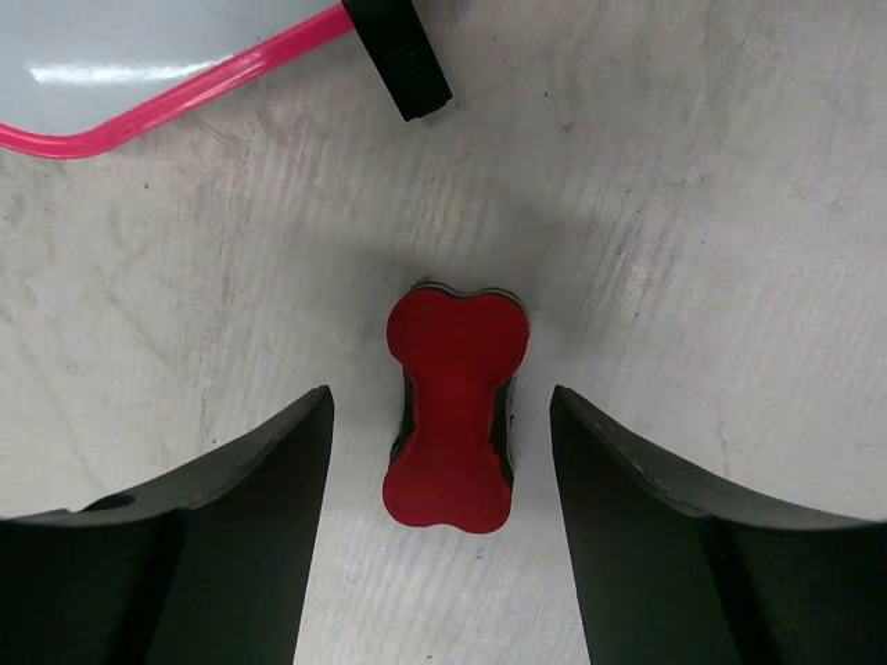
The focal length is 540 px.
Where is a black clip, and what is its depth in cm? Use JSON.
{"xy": [399, 57], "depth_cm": 12.2}
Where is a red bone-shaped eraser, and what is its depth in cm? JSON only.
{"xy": [456, 408], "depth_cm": 14.8}
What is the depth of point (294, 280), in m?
0.16
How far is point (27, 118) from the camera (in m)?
0.16
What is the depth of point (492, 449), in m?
0.15
